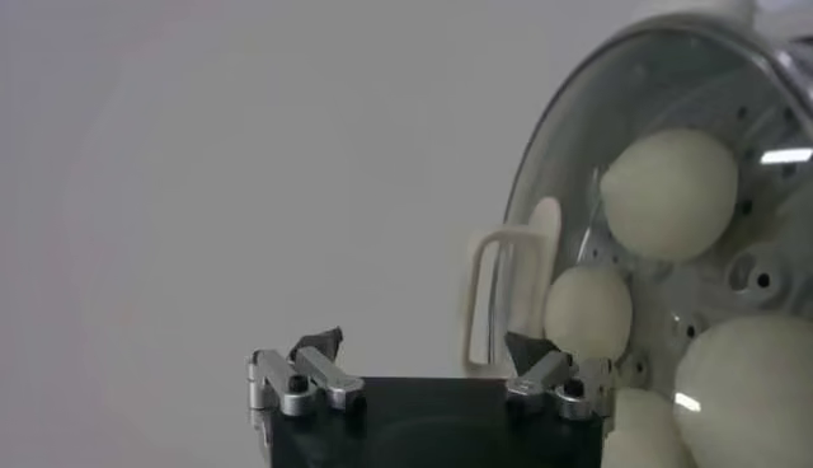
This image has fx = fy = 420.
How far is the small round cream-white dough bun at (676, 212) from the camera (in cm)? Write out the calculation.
Actual size ≈ 7.6 cm
Edge pixels: (656, 134), (688, 258)
Size in pixels = √((688 − 656)² + (258 − 134)²) = 128 px
Depth = focal length × actual size ÷ size in pixels = 420 × 7.6 ÷ 128 = 24.9 cm
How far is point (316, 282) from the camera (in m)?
0.538
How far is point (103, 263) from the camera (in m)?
0.515
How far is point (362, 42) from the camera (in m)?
0.498
